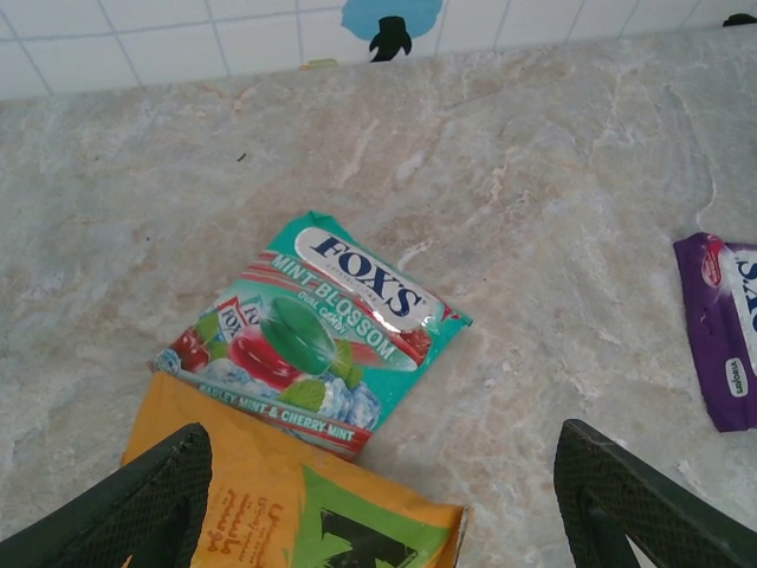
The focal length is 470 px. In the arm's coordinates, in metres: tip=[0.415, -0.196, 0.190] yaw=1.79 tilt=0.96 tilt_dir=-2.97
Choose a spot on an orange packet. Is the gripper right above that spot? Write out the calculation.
Orange packet: at (290, 505)
Going straight down, the gripper lands at: (363, 490)
Error right in the image ~ -0.032 m
Error up in the image ~ -0.006 m
Image right, in the arm's axes = (cos(yaw), sin(yaw)) = (cos(1.79), sin(1.79)) = (-0.217, 0.976)
Image up, in the arm's axes = (-sin(yaw), cos(yaw)) = (-0.976, -0.217)
Move = error right * image right + error up * image up = -0.032 * (-0.217, 0.976) + (-0.006) * (-0.976, -0.217) = (0.013, -0.030) m
Goal = tip + move = (0.415, -0.196) + (0.013, -0.030) = (0.428, -0.226) m
Distance to move = sqrt(0.013**2 + (-0.030)**2) = 0.033 m
Lined up (within 0.02 m)? 0.033 >= 0.02, so no
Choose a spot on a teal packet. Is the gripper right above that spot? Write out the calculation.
Teal packet: at (316, 342)
Going straight down, the gripper lands at: (363, 490)
Error right in the image ~ -0.028 m
Error up in the image ~ 0.079 m
Image right, in the arm's axes = (cos(yaw), sin(yaw)) = (cos(1.79), sin(1.79)) = (-0.217, 0.976)
Image up, in the arm's axes = (-sin(yaw), cos(yaw)) = (-0.976, -0.217)
Move = error right * image right + error up * image up = -0.028 * (-0.217, 0.976) + 0.079 * (-0.976, -0.217) = (-0.071, -0.044) m
Goal = tip + move = (0.415, -0.196) + (-0.071, -0.044) = (0.344, -0.240) m
Distance to move = sqrt((-0.071)**2 + (-0.044)**2) = 0.084 m
Lined up (within 0.02 m)? 0.084 >= 0.02, so no
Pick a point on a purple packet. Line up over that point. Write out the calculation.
Purple packet: at (718, 271)
Going straight down, the gripper lands at: (363, 490)
Error right in the image ~ 0.236 m
Error up in the image ~ 0.134 m
Image right, in the arm's axes = (cos(yaw), sin(yaw)) = (cos(1.79), sin(1.79)) = (-0.217, 0.976)
Image up, in the arm's axes = (-sin(yaw), cos(yaw)) = (-0.976, -0.217)
Move = error right * image right + error up * image up = 0.236 * (-0.217, 0.976) + 0.134 * (-0.976, -0.217) = (-0.182, 0.201) m
Goal = tip + move = (0.415, -0.196) + (-0.182, 0.201) = (0.233, 0.005) m
Distance to move = sqrt((-0.182)**2 + 0.201**2) = 0.271 m
Lined up before the move (within 0.02 m)? 0.271 >= 0.02, so no
